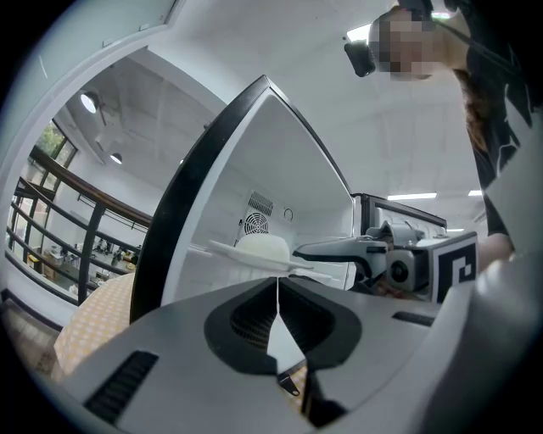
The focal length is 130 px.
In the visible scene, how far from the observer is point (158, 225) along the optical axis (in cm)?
6.7

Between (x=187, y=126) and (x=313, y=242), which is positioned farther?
(x=187, y=126)

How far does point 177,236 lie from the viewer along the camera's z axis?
75 mm

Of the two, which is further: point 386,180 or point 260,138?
point 386,180

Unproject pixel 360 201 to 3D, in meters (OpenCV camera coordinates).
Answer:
(0.265, -0.047, 0.345)

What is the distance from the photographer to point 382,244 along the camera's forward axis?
0.380 ft

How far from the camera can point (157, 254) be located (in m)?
0.065

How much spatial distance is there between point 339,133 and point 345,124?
23.9 cm

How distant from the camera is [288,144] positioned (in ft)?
0.741

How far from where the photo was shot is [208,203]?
27.5cm

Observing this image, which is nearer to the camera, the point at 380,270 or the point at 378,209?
the point at 380,270

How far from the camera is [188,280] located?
9.27 inches

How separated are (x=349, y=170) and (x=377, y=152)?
2.857 ft

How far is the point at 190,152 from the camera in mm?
82

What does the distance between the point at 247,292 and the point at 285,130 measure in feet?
0.780

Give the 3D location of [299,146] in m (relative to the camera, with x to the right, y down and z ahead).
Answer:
(0.050, -0.135, 0.225)

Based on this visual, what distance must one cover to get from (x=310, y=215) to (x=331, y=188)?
0.143 meters
